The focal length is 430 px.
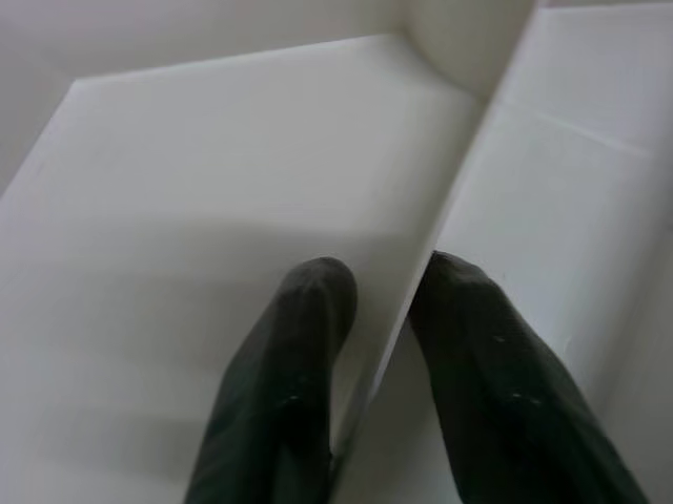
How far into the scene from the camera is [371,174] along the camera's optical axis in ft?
0.415

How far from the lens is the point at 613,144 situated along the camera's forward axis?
0.373ft

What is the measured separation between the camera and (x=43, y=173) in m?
0.189

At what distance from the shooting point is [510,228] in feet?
0.350

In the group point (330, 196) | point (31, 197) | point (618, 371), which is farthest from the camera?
point (31, 197)

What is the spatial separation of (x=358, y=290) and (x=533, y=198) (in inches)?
1.99

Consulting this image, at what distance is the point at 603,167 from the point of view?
0.365ft

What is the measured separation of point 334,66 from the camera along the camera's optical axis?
15.2 centimetres

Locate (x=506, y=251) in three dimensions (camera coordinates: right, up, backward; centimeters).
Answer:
(4.1, 0.0, -10.5)

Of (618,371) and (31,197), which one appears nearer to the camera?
(618,371)

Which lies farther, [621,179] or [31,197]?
[31,197]

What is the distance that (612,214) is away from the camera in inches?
4.22

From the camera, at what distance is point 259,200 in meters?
0.132

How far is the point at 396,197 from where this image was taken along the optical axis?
12.2cm

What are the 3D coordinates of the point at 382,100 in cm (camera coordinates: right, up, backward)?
(1.4, 4.8, -13.8)

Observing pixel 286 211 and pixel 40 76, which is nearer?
pixel 286 211

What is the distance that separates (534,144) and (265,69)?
3.94 inches

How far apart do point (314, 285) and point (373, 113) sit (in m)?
0.079

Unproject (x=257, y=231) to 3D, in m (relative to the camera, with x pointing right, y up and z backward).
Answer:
(-0.025, 0.006, -0.129)

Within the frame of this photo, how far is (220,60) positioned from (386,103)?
80 millimetres

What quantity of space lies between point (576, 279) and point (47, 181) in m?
0.206

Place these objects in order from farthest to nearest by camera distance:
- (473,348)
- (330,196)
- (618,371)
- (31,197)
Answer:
1. (31,197)
2. (330,196)
3. (618,371)
4. (473,348)
